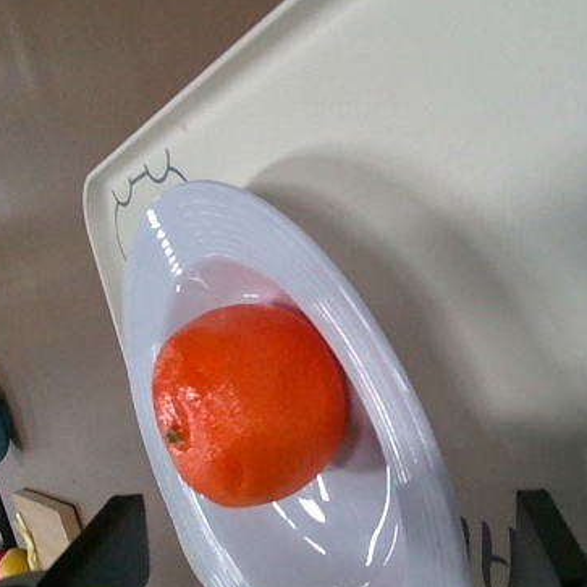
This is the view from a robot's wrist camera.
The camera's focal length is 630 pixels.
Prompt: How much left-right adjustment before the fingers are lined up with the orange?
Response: left 2.9 centimetres

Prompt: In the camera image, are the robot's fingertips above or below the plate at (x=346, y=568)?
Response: above

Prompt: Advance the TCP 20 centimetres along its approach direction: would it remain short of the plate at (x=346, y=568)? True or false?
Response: false

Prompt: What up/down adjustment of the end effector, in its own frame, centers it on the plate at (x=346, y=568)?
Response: down 7.9 centimetres

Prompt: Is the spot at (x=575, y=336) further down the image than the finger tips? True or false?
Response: false

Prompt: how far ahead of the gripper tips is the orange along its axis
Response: approx. 3.9 centimetres

